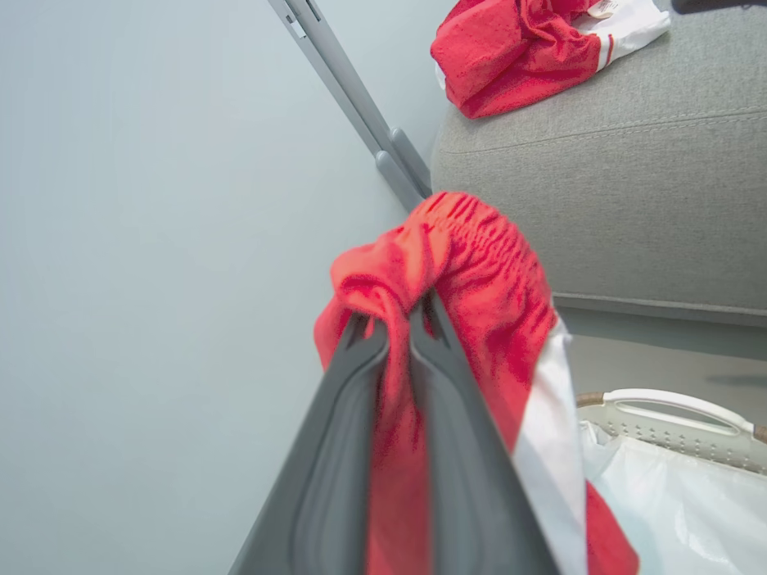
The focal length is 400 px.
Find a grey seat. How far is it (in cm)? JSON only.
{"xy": [680, 174], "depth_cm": 32.5}
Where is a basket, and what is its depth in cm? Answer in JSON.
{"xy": [680, 403], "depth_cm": 32.9}
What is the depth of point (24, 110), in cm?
35.7
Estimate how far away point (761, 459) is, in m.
0.32
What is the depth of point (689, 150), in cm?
31.5
